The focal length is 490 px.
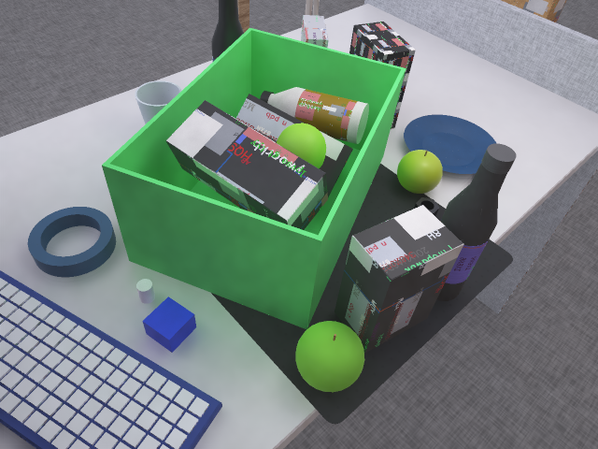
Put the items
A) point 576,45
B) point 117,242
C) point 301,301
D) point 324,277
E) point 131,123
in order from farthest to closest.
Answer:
point 576,45 > point 131,123 > point 117,242 > point 324,277 > point 301,301

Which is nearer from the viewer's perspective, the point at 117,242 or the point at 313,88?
the point at 117,242

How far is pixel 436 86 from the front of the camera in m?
1.036

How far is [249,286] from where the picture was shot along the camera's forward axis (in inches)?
23.42

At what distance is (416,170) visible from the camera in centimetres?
75.5

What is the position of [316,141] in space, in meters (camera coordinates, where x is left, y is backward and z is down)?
(-0.022, -0.632, -0.107)

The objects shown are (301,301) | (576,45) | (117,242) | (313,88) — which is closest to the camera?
(301,301)

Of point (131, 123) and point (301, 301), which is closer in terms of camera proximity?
point (301, 301)

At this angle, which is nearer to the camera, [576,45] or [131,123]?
[131,123]

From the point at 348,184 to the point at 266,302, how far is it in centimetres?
18.0

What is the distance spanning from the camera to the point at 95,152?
810 mm

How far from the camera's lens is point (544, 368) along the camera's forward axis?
1375mm

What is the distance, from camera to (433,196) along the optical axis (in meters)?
0.799

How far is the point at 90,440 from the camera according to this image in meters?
0.489

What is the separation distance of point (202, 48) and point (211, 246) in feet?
6.989

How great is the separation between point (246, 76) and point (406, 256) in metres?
0.469

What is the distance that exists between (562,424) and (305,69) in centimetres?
112.9

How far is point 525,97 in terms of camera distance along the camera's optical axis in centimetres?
103.2

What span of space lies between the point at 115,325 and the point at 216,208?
8.38 inches

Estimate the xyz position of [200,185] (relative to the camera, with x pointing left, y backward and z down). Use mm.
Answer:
(156, -770, -61)

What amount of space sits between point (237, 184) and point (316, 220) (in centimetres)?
21.1

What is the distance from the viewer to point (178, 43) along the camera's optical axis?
8.094 ft

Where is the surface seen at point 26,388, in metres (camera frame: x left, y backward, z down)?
(0.290, -0.519, 0.175)
